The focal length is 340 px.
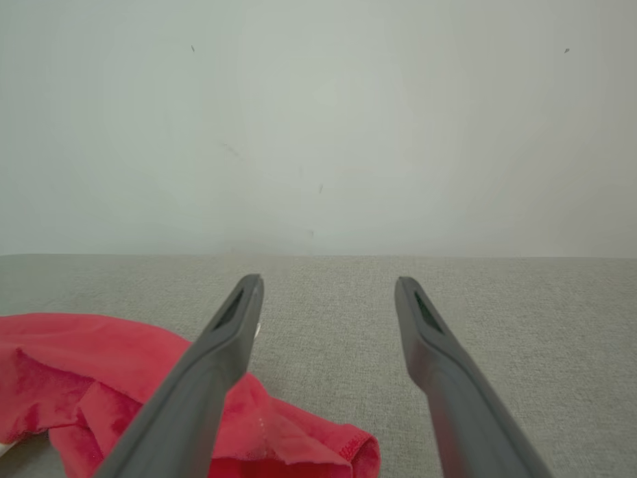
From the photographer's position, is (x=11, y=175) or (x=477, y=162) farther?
(x=11, y=175)

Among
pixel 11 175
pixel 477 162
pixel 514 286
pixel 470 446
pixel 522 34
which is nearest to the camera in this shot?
pixel 470 446

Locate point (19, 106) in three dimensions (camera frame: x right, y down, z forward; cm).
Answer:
(-57.8, -25.6, 64.8)

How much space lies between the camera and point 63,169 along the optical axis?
0.701 metres

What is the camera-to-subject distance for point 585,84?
0.466m

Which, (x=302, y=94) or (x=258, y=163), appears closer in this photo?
(x=302, y=94)

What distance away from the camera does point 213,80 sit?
0.561m

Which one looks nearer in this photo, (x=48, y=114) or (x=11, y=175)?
(x=48, y=114)

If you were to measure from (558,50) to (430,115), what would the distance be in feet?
0.632

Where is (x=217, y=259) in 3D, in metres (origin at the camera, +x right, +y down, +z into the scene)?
(-0.126, 0.025, 0.424)

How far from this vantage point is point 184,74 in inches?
22.21

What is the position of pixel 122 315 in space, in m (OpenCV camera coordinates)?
(-0.183, 0.072, 0.320)

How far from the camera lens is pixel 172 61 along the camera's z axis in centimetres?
55.8

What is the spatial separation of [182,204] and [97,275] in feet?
1.014

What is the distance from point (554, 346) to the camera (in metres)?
0.244

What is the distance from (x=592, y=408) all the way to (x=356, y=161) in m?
0.467

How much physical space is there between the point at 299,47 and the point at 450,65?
229 mm

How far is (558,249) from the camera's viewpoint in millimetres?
599

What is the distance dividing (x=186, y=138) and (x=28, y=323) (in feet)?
1.416

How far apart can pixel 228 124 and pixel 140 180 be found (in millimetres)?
232

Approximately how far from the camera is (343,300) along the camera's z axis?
1.034 feet

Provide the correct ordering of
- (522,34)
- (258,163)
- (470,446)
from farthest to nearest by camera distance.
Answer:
1. (258,163)
2. (522,34)
3. (470,446)

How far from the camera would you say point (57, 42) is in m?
0.576
